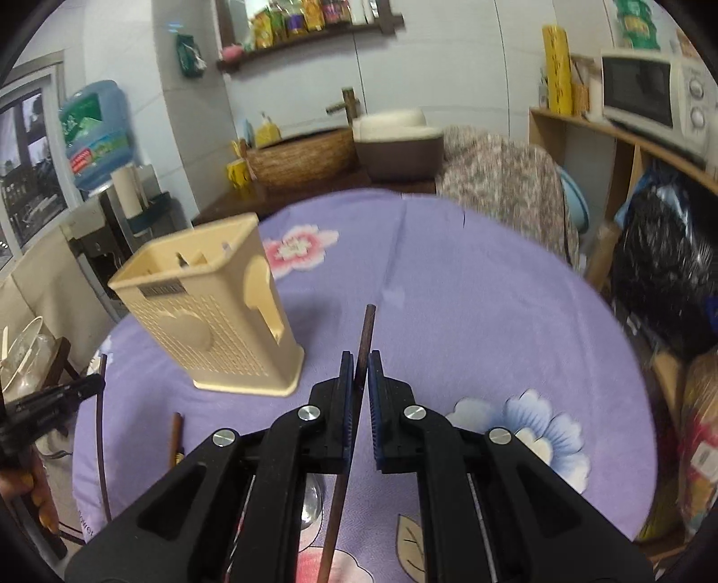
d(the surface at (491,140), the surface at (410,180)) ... 9.8 inches.
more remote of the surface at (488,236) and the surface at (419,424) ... The surface at (488,236).
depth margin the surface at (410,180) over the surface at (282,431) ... 23.2 inches.
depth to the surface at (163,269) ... 9.1 inches.
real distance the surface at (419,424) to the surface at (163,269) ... 10.9 inches.
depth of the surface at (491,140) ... 22.6 inches.
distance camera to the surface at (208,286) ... 6.2 inches.
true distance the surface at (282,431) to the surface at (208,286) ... 4.9 inches.
